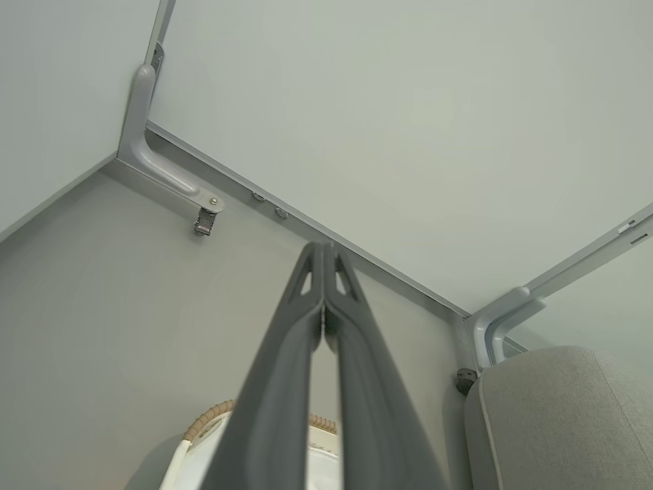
Input: Not the pixel distance, the real one: how far is the surface at <547, 264> from the surface at <468, 424> in centimeters? Answer in JSON.
Output: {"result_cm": 40.4}
Input: The surface at <643, 264> closer than 200 centimetres to the lens? Answer in JSON.
Output: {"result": true}
Input: Would you say the surface at <214, 237> is behind the surface at <283, 78>, depth-wise, from the camera's view? Answer in JSON.
Output: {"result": true}
Input: I want to know how far the surface at <554, 383> is from the surface at <214, 237>. [centimeters] Answer in JSON.
Output: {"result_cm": 68.0}
Input: Tell me: the surface at <593, 343> or the surface at <468, 424>, which is nearer the camera? Answer in JSON.
Output: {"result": "surface at <468, 424>"}
Input: The surface at <554, 383> is it farther from camera than the surface at <547, 264>? Answer in JSON.
Output: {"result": false}
